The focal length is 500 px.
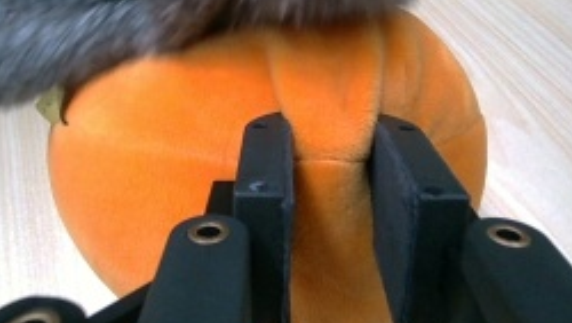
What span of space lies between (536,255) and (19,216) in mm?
211

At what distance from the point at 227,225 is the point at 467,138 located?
0.077m

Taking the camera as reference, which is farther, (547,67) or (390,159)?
(547,67)

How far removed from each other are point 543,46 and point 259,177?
24.4cm

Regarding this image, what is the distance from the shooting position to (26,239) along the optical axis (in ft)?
0.686

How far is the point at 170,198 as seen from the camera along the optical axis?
0.096m

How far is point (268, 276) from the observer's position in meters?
0.074

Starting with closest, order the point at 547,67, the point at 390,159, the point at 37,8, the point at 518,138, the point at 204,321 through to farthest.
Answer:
the point at 204,321 < the point at 390,159 < the point at 37,8 < the point at 518,138 < the point at 547,67

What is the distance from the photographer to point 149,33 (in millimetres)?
121

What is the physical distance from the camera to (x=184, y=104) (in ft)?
0.323

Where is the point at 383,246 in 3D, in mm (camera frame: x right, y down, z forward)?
(17, 14, 88)

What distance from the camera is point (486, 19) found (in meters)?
0.277

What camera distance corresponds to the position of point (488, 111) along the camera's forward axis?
9.39 inches

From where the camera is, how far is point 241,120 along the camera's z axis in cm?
9.7

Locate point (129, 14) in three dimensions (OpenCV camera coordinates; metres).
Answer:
(-0.040, -0.037, 0.123)

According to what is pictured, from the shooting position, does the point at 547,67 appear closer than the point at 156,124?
No

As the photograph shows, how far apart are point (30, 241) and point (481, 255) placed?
0.195 m

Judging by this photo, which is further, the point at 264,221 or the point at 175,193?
the point at 175,193

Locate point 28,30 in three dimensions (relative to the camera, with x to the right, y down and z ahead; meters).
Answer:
(-0.069, -0.035, 0.130)

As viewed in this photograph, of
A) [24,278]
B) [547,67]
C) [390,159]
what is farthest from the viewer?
[547,67]

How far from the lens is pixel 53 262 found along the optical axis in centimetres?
20.3

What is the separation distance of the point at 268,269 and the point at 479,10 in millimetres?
260
